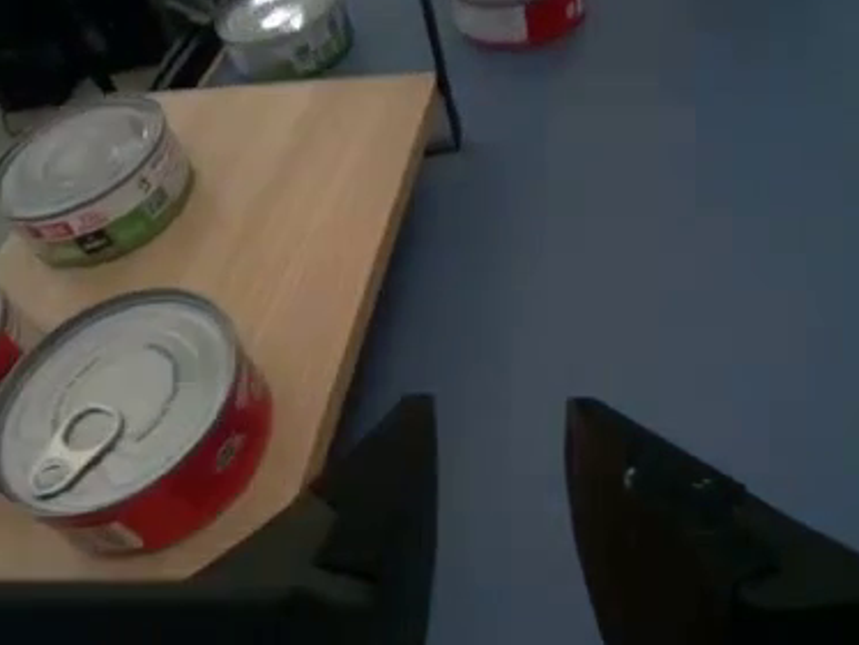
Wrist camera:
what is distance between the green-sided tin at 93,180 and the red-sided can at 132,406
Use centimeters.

12.9 centimeters

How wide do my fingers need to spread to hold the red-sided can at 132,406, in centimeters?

7.9 centimeters

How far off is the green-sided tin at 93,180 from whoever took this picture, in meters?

0.319 meters

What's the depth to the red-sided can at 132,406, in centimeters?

23.7 centimeters

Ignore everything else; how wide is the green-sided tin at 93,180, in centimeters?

7.5 centimeters

